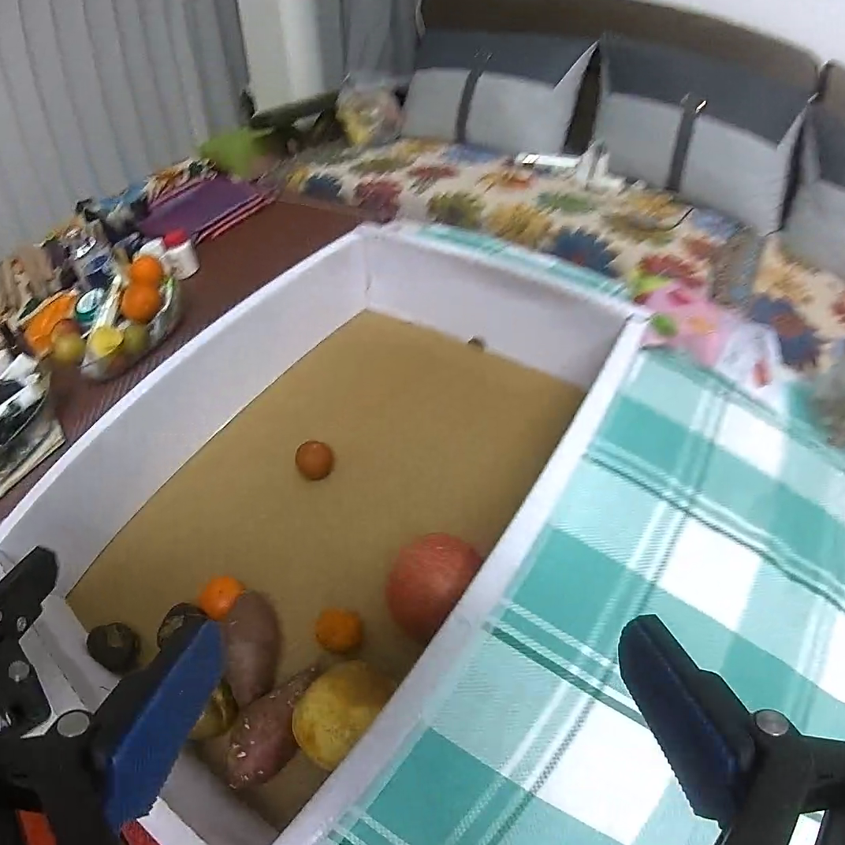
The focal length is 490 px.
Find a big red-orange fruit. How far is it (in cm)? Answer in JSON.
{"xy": [431, 582], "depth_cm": 27.6}
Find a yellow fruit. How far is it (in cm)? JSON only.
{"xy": [340, 712], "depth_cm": 22.9}
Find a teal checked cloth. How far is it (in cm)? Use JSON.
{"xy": [727, 571], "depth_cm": 32.9}
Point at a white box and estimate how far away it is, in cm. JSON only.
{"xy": [524, 536], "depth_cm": 24.9}
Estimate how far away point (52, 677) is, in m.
0.201
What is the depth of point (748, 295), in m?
0.694
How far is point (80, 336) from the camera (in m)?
0.580
